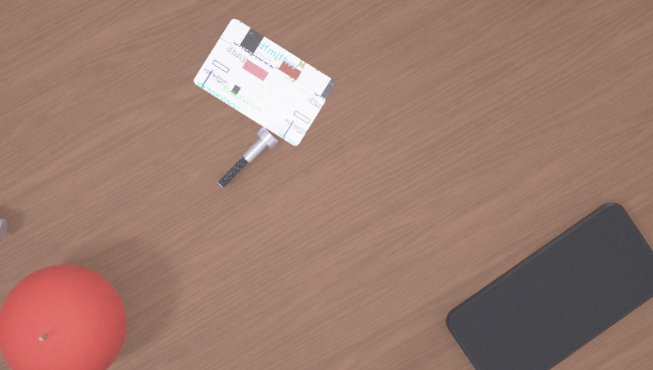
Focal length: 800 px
<question>How far into the scene is the phone at (557,298), counting from the camera, in centimeters? Roughly is fine.</question>
<answer>56 centimetres</answer>
<question>distance camera pixel (292,49)
Use centimeters. Roughly is fine.</question>
<answer>56 centimetres</answer>
<question>At what distance from the camera does the card at (264,81) appear, in centimeters? Roughly is fine.</question>
<answer>56 centimetres</answer>
<question>How far away from the viewer does the bolt at (249,155) sit, in centimeters? Roughly is fine.</question>
<answer>55 centimetres</answer>
<question>How far from the camera would you say pixel (262,44) is, in centimeters? Roughly is fine.</question>
<answer>56 centimetres</answer>
